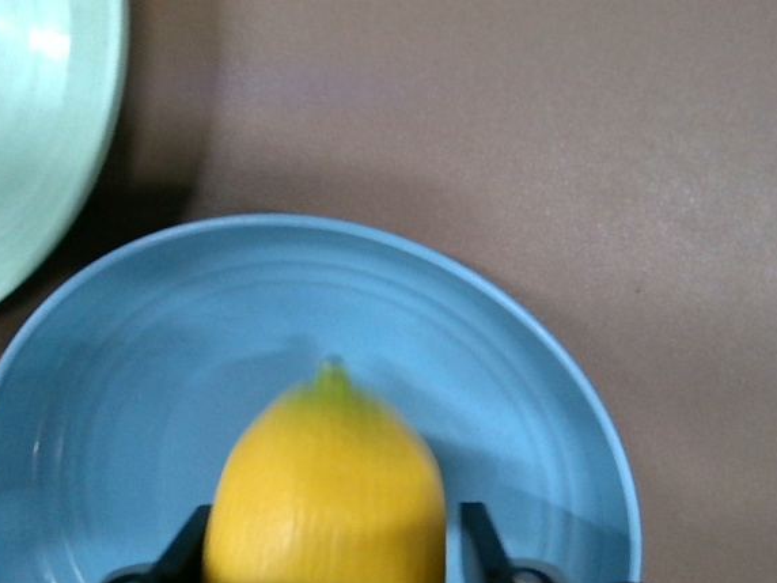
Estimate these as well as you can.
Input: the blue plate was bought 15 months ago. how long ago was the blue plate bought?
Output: it was bought 15 months ago.
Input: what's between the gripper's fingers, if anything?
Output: a yellow fruit with a greenish tip
Input: How far does the lemon at pixel (326,523) sit from the gripper fingertips? Roughly is fine.
Output: approx 5 cm
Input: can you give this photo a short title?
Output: yellow fruit over a blue plate
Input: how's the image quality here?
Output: it's a bit soft and blurry, with some grain.
